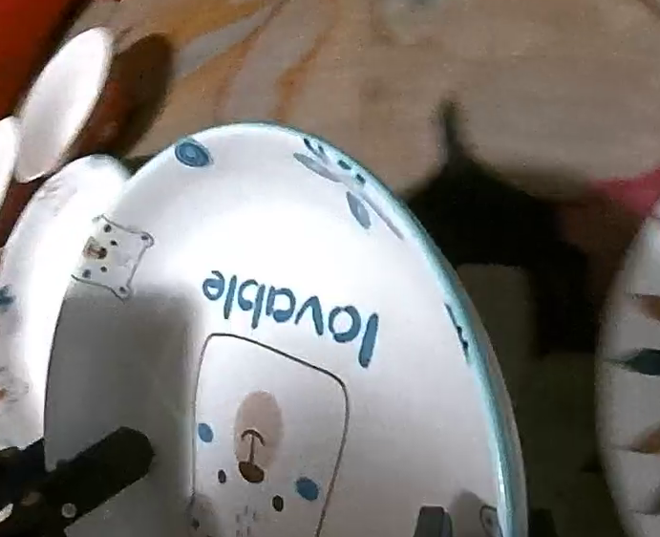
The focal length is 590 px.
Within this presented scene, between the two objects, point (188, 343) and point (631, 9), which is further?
point (631, 9)

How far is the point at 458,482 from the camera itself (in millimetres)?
116

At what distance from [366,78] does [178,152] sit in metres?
0.16

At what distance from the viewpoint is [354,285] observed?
144 mm

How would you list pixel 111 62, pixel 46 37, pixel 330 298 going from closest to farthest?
1. pixel 330 298
2. pixel 111 62
3. pixel 46 37

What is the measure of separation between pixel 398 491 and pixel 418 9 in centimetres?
24.5

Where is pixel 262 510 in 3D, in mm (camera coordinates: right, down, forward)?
(-22, 69, 162)

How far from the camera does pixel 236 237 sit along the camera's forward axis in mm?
171

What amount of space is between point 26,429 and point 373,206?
0.33 m

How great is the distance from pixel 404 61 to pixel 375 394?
0.20 metres

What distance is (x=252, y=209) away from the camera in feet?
0.53

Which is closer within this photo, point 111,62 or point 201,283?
point 201,283

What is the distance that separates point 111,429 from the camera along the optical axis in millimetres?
200

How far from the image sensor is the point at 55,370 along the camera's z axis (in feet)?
0.65

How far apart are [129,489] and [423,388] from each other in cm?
12.6

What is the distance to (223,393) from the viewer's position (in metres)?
0.18

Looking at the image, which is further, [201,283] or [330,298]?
[201,283]

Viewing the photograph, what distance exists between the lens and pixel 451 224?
0.25 meters

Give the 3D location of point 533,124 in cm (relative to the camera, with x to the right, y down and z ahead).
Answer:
(8.3, -6.4, 23.7)

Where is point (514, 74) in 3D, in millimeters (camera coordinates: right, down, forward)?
(78, -91, 247)

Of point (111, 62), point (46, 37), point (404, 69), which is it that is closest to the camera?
point (404, 69)

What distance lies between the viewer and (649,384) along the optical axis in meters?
0.17

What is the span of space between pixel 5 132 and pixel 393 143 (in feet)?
1.12
